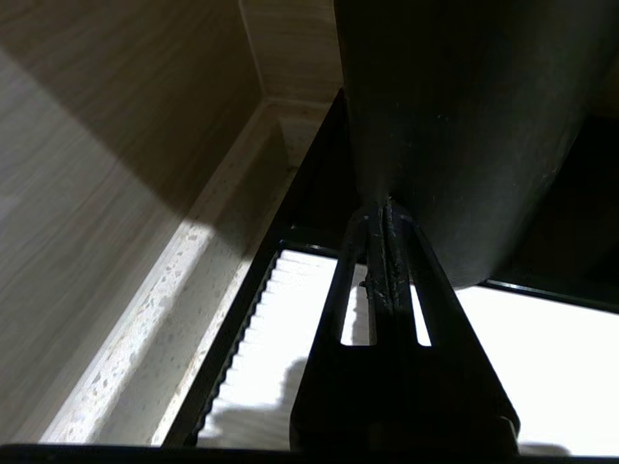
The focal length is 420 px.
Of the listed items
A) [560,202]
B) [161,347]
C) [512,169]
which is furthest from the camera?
[161,347]

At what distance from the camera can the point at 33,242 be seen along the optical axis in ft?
0.483

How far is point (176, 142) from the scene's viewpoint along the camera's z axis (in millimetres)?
207

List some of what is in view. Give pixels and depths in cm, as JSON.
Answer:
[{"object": "black tumbler", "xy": [463, 129], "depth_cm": 8.5}]

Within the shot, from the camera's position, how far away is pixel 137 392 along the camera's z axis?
0.185m

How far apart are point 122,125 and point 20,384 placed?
0.328ft

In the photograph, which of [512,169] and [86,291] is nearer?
[512,169]

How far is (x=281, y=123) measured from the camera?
0.278 metres

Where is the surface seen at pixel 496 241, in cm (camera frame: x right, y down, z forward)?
(5.6, 0.3, 12.1)

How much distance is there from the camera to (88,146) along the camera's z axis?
16.0 cm

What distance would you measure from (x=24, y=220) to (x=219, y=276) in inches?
4.14

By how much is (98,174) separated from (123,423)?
0.102 metres

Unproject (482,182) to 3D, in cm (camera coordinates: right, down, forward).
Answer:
(4.1, -1.2, 9.7)

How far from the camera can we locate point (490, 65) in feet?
0.239

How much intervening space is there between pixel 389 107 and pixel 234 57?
0.169 meters

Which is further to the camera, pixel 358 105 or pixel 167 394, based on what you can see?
pixel 167 394

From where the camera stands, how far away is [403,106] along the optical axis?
0.088 meters

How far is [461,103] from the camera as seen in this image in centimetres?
8.0
